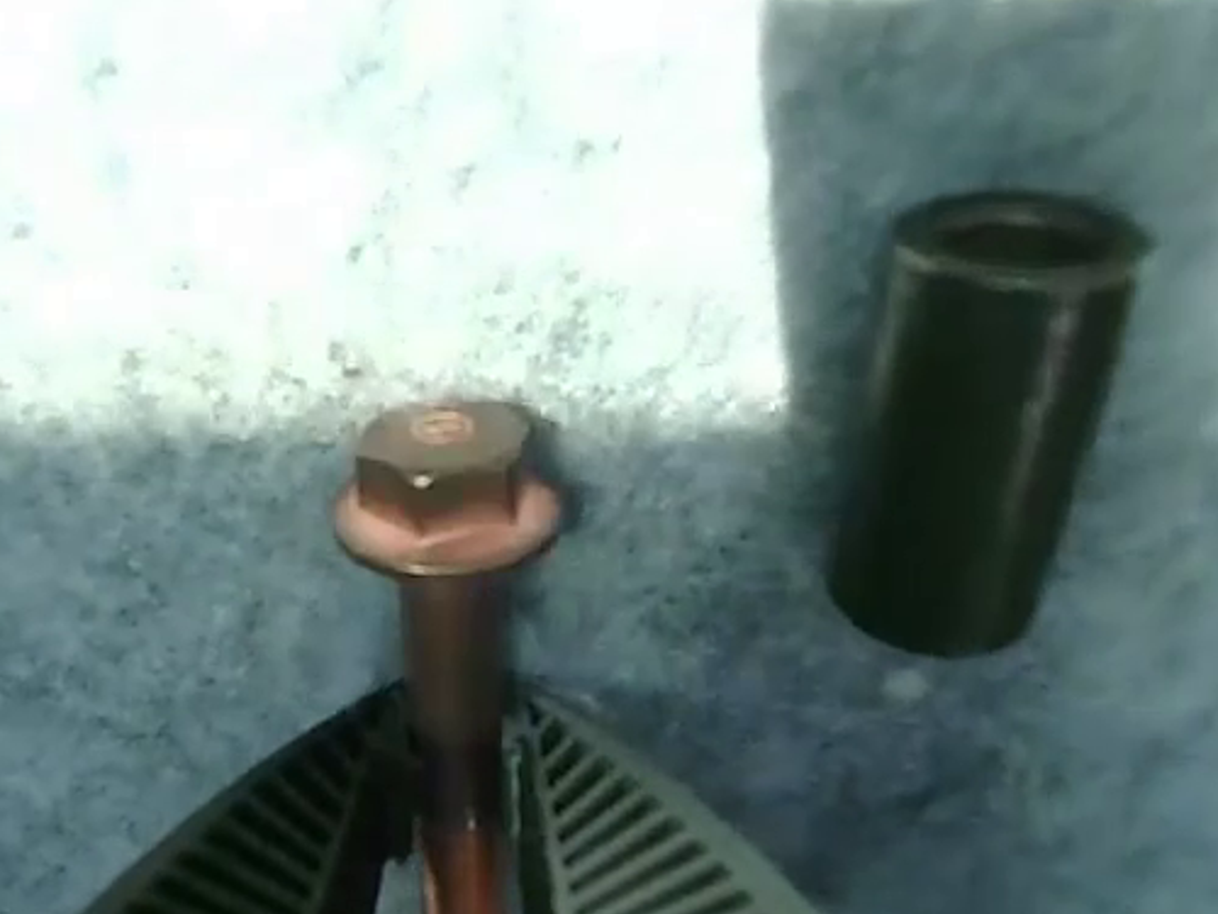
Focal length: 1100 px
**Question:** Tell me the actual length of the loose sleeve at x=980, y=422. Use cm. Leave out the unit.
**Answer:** 3.8

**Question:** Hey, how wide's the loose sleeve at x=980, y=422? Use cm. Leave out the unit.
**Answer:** 1.7

